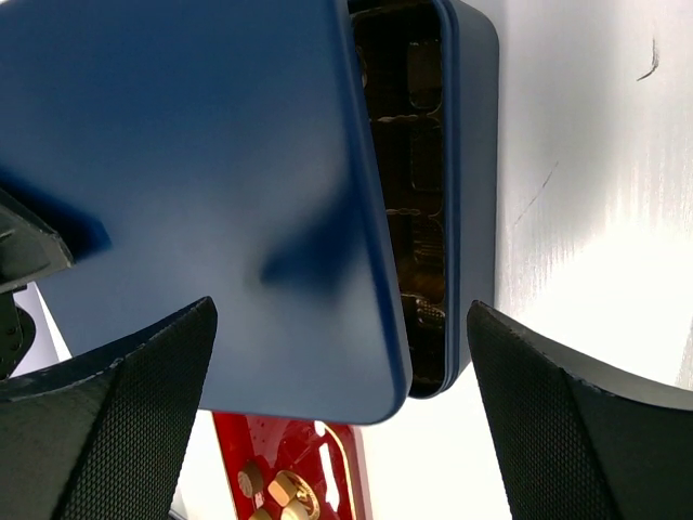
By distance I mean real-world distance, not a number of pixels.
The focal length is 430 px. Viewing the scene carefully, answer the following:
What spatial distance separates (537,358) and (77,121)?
17.6 cm

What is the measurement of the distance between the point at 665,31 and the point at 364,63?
4.73 inches

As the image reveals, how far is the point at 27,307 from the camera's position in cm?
68.4

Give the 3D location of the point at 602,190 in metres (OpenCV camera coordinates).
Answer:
(0.114, -0.031, 0.188)

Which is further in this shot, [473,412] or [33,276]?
[473,412]

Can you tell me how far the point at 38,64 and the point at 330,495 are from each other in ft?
1.19

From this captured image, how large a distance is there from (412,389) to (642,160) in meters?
0.14

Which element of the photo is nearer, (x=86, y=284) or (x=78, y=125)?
(x=78, y=125)

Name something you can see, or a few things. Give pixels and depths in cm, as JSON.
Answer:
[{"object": "lid", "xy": [195, 184], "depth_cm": 15.0}]

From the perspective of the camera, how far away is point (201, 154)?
144 millimetres

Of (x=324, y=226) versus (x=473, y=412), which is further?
(x=473, y=412)

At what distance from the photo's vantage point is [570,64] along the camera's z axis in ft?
0.60

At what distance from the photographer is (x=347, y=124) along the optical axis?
0.404ft

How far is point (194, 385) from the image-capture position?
5.08 inches

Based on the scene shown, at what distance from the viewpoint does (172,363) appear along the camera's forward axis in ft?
0.37

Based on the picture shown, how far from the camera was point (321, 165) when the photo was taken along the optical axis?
130 mm

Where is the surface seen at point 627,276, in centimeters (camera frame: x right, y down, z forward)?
(12.8, 0.8, 19.2)

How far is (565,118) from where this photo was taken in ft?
0.62
